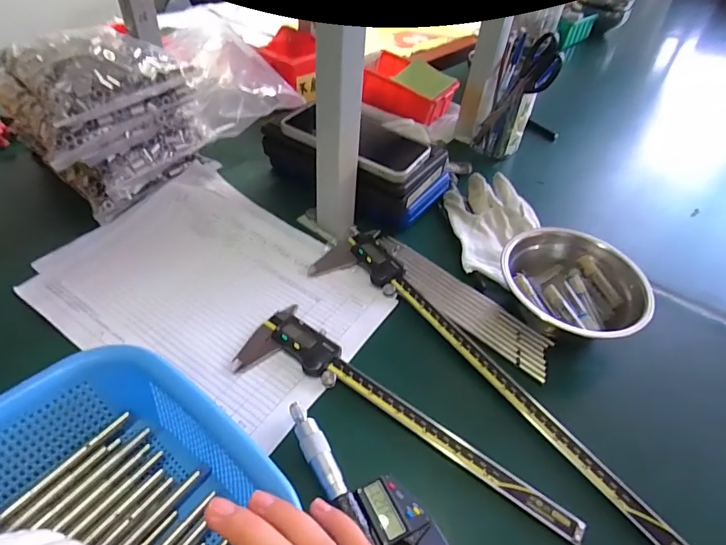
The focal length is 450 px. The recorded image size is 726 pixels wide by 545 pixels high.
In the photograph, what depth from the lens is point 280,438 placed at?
13.29 inches

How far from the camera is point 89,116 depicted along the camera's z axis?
1.391 ft

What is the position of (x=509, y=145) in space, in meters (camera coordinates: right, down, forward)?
(0.197, -0.171, 0.612)

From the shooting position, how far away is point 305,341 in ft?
1.25

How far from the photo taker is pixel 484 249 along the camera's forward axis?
0.47m

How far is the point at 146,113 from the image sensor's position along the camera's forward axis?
0.47 metres

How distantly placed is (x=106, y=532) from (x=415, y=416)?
0.712 ft

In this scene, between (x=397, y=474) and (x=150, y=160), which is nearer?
(x=397, y=474)

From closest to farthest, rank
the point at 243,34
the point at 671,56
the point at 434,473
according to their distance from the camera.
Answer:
the point at 434,473 < the point at 243,34 < the point at 671,56

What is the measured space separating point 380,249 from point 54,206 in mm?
457

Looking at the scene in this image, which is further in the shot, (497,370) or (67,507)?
(497,370)

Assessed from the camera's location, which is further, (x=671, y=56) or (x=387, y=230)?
(x=671, y=56)

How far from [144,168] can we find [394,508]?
0.42m

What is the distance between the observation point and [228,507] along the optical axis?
0.709 ft

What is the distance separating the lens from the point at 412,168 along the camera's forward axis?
1.480 ft

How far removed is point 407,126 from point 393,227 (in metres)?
0.16

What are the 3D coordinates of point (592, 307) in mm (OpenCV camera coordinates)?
(207, 32, 411)

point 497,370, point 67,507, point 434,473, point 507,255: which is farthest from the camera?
point 507,255

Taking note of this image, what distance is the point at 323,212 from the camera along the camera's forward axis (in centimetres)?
47.2

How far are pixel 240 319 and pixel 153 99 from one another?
0.25 metres

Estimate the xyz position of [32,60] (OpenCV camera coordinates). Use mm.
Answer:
(-336, -215, 449)

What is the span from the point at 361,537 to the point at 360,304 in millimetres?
219

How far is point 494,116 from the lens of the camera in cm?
59.2
